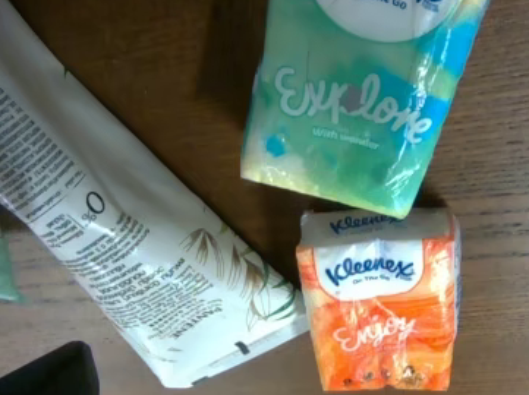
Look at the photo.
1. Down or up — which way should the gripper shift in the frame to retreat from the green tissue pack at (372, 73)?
down
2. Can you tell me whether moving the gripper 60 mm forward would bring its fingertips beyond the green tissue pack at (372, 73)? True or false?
true
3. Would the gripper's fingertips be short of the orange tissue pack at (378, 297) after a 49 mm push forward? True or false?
true
